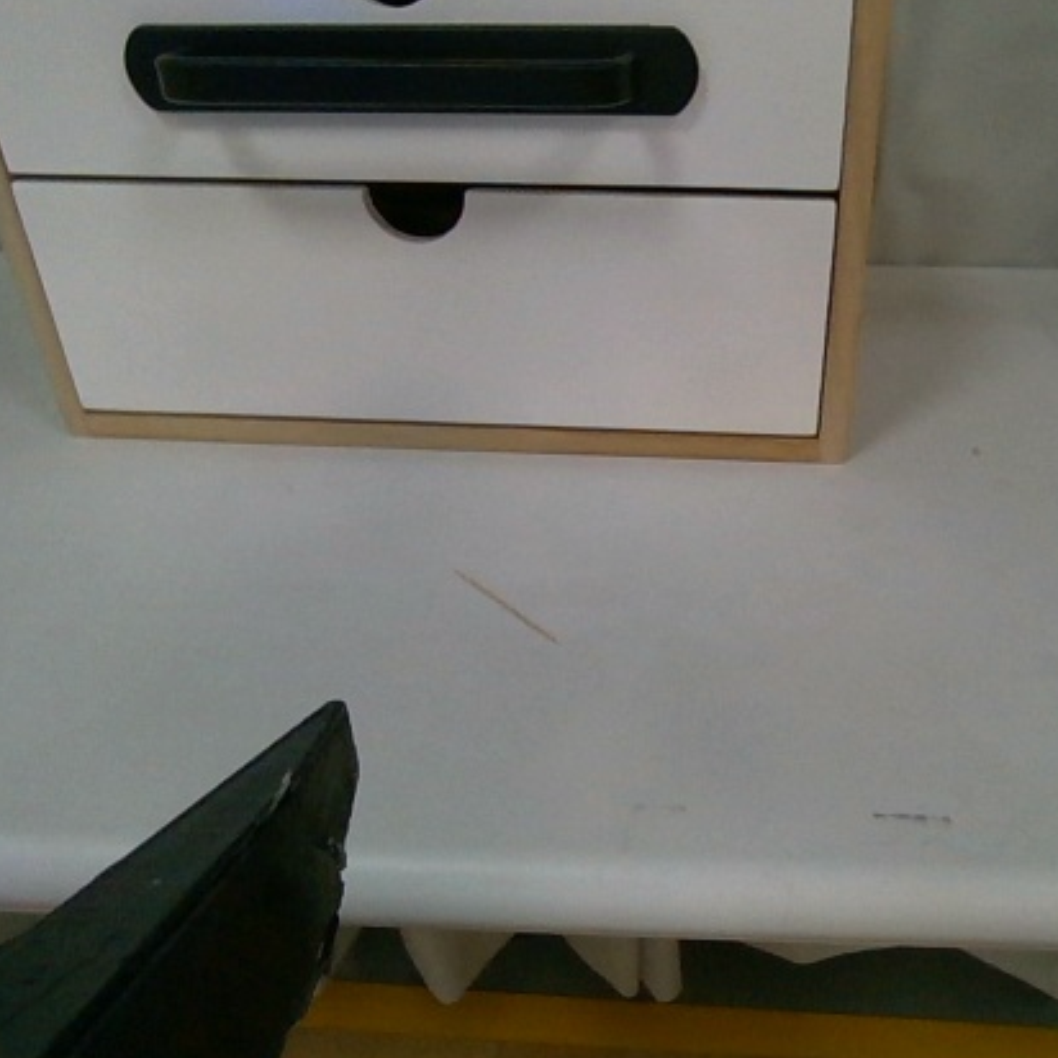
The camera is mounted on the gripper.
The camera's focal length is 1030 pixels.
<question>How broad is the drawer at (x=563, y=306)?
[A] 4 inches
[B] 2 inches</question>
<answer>[A]</answer>
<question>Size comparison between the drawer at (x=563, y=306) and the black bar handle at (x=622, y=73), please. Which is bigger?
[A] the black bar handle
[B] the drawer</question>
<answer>[B]</answer>
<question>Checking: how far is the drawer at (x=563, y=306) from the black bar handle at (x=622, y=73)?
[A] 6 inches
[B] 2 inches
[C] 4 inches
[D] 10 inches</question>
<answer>[C]</answer>
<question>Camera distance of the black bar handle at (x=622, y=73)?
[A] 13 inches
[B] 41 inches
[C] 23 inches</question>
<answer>[A]</answer>
